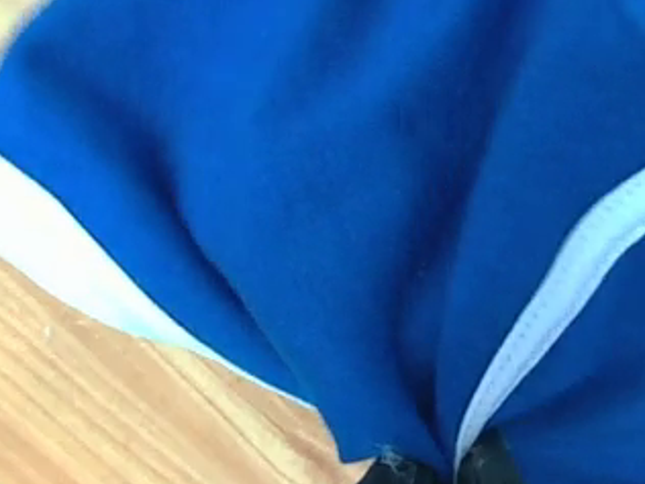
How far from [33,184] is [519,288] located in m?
0.097

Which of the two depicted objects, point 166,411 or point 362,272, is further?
point 166,411

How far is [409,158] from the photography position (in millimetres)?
158

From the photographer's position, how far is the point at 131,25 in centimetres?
17.2

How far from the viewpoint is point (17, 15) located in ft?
0.618

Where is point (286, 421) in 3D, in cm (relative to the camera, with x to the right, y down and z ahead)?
(-0.7, 4.0, 19.5)

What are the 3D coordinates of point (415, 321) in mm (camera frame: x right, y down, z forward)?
(16, 14, 152)

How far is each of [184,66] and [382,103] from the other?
0.037 metres

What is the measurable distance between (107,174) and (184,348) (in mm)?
44

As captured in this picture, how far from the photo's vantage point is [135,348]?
197 mm

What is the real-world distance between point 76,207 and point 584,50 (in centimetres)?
9.8

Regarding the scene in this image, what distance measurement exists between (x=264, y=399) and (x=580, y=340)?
0.073 m

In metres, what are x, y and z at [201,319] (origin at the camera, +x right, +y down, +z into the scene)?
(-0.022, 0.015, 0.169)

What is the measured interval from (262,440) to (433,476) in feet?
0.300

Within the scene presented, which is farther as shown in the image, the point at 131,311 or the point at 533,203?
the point at 131,311

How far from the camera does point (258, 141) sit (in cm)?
16.1

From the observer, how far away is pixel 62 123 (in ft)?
0.564

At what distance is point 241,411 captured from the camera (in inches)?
7.71

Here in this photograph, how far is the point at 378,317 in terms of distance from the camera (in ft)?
0.494

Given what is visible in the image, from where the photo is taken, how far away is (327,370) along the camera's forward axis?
148 mm

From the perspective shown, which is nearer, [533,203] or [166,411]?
[533,203]
